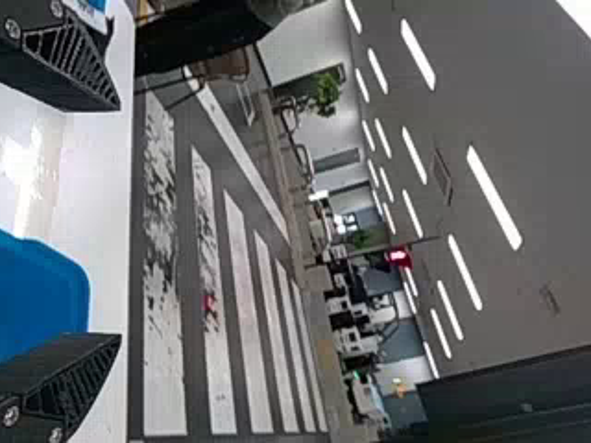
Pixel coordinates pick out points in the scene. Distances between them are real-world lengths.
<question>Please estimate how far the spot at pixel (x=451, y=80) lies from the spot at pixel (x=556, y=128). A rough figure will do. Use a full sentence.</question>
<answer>The distance from the spot at pixel (x=451, y=80) to the spot at pixel (x=556, y=128) is 172 cm.</answer>
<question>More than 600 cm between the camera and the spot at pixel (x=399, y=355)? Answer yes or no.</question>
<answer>yes</answer>
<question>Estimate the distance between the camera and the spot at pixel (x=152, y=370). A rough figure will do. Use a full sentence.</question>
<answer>Along the camera's viewing axis, the spot at pixel (x=152, y=370) is 193 cm out.</answer>
